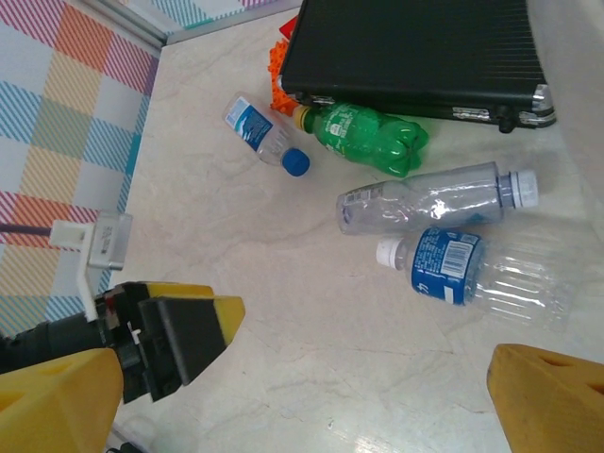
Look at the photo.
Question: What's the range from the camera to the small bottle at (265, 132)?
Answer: Somewhere near 46.0 cm.

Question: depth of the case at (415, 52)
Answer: That's 35.3 cm.

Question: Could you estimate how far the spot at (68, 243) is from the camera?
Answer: The depth is 27.2 cm.

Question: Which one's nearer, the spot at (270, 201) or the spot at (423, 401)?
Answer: The spot at (423, 401) is closer.

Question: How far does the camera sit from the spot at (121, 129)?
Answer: The camera is 75.9 cm from the spot at (121, 129).

